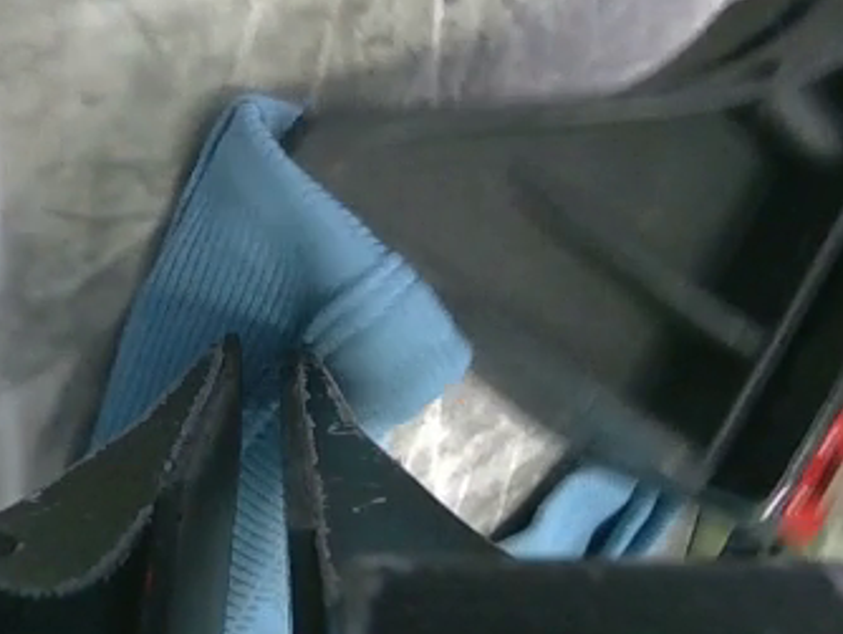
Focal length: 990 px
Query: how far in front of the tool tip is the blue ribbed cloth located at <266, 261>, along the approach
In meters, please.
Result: Approx. 0.012m
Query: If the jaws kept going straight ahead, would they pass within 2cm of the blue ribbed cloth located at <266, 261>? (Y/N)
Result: Y
